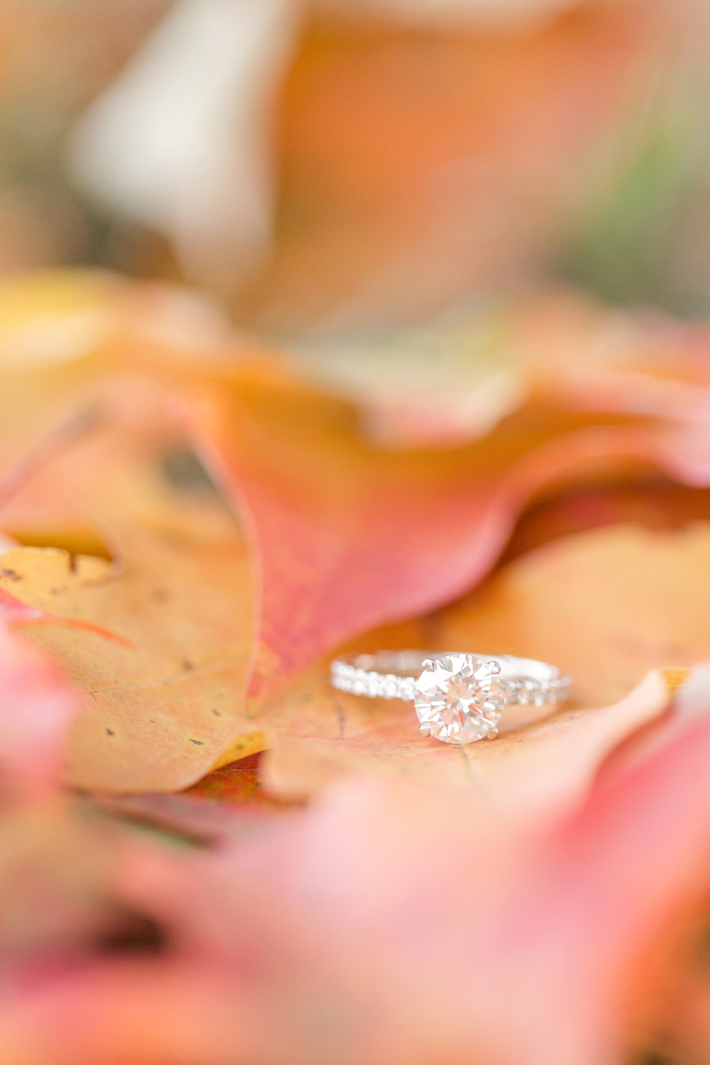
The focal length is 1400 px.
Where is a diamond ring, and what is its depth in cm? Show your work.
Position in the image: (456, 689)
Edge pixels: (332, 674), (564, 700)
Size in pixels = √((564 − 332)² + (700 − 674)²) = 233 px
True size ≈ 1.9 cm
Distance from the camera = focal length × true size / size in pixels = 1400 × 1.9 / 233 = 11.4 cm
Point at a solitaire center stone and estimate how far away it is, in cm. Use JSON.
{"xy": [460, 699], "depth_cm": 10.8}
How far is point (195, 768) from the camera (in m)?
0.094
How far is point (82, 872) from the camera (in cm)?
10.0
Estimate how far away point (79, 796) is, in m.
0.093
